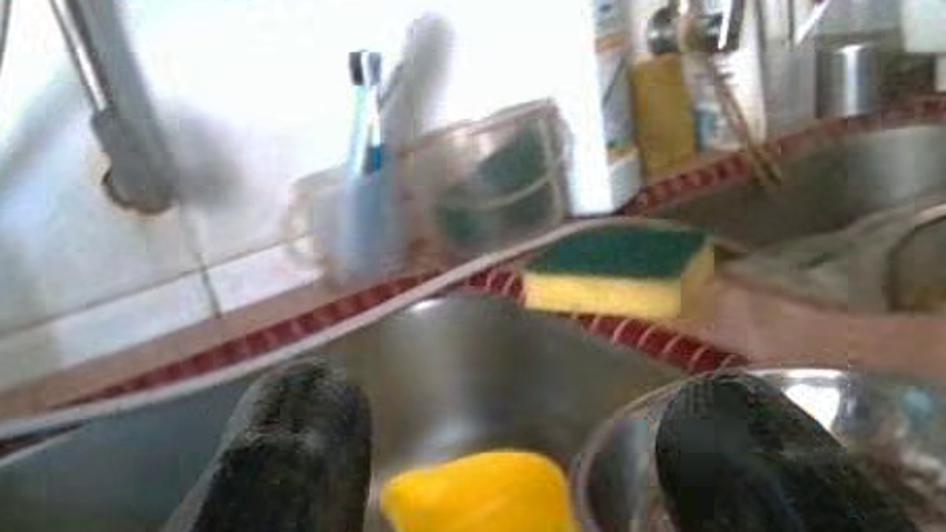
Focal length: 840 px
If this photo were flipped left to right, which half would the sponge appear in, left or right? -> left
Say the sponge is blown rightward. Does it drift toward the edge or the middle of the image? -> the edge
